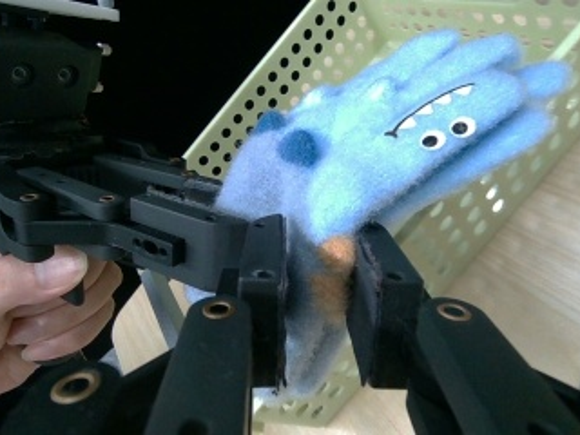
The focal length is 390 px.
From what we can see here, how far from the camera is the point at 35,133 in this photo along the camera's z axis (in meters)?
0.166

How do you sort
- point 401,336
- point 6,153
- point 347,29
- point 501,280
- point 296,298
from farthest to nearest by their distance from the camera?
point 347,29, point 501,280, point 6,153, point 296,298, point 401,336

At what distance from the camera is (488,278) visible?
222mm

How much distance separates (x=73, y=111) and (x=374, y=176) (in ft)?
0.531

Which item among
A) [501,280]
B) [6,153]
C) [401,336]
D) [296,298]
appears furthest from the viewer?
[501,280]

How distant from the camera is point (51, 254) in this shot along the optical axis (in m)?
0.136

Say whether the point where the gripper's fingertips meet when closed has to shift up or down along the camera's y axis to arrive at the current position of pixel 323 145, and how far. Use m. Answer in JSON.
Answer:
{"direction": "up", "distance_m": 0.028}

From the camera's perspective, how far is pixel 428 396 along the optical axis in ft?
0.219

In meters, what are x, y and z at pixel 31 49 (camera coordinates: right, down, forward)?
(-0.106, -0.069, 0.155)

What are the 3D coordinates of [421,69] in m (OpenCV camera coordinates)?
(0.033, -0.038, 0.101)

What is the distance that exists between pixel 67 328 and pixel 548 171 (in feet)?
0.888

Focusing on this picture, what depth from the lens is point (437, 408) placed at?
0.213ft

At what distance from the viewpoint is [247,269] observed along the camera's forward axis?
0.245ft

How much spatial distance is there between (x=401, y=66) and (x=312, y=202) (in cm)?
4.3

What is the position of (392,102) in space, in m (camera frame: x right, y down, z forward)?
(0.025, -0.028, 0.097)

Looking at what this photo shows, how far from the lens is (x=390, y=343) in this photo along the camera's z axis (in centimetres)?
7.5

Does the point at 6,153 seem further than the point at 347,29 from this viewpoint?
No

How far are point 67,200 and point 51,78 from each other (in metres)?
0.072

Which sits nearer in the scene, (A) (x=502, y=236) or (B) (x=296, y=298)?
(B) (x=296, y=298)

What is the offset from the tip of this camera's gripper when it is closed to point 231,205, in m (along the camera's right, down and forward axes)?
(-0.022, -0.012, 0.006)

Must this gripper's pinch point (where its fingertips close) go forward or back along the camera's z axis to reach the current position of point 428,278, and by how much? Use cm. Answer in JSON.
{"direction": "forward", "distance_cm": 9.7}

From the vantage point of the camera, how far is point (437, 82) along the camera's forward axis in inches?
3.77

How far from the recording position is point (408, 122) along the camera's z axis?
92mm

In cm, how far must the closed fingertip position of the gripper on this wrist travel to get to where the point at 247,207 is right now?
2.0

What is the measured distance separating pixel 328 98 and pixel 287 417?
0.165 m

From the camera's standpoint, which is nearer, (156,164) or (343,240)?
(343,240)
